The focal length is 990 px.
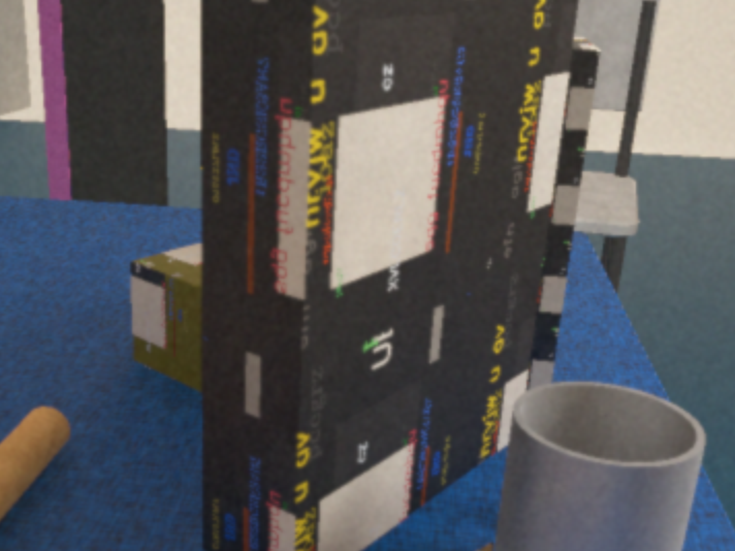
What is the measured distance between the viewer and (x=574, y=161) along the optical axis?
0.558 meters

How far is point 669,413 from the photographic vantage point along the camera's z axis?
16.15 inches

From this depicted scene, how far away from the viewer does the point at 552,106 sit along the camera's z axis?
49.5 cm

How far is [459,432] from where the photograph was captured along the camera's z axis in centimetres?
50.0

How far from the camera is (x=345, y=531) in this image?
43.1 centimetres
